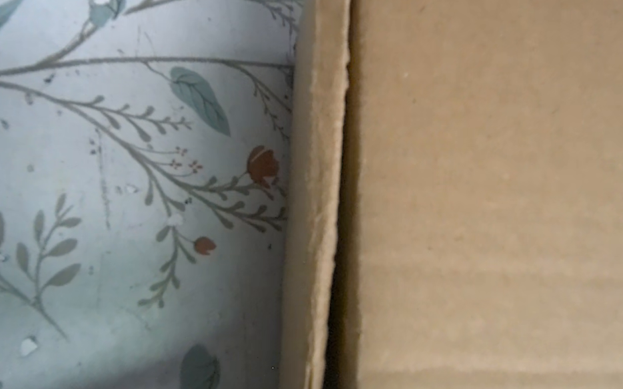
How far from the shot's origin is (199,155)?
0.433 ft

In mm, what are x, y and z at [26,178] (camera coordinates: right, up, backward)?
(-68, 3, -106)

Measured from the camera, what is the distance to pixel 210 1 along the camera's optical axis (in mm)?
139

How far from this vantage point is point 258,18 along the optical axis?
0.148m

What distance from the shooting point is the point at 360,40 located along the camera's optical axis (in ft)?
0.389

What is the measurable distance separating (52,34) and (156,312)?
2.83 inches

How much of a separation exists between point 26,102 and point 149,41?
0.036m

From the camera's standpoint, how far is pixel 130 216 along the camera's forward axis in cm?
11.9

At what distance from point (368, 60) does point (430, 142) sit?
2.5cm

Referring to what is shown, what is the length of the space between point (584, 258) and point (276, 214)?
0.086m

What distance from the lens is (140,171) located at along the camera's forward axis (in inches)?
4.80

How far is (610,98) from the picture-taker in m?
0.126

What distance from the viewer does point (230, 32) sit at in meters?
0.142

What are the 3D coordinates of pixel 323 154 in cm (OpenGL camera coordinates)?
(0.3, 0.9, -10.7)

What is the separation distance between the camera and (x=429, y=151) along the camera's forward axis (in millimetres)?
114

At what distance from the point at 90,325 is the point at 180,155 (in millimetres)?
48

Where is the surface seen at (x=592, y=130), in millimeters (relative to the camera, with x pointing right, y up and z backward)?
(75, 16, -122)

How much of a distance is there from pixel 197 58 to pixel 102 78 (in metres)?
0.028

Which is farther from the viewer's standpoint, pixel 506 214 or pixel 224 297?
pixel 224 297

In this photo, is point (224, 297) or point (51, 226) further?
point (224, 297)

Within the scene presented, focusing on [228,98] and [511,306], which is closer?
[511,306]
